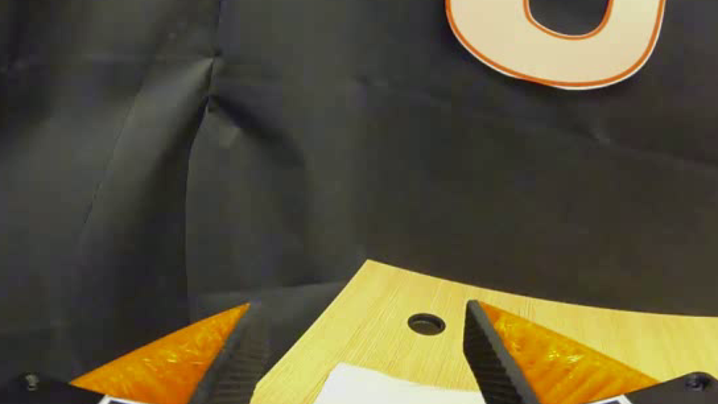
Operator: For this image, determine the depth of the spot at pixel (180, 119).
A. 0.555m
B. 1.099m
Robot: A
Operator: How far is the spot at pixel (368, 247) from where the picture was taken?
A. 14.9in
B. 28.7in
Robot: B
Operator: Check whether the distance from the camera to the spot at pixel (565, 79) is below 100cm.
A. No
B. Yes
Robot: B
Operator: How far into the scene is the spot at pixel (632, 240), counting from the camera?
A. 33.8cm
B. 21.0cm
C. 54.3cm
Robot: C
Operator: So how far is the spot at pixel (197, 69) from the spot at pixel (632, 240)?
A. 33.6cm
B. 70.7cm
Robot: B
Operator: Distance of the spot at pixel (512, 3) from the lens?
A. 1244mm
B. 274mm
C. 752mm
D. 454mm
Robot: D
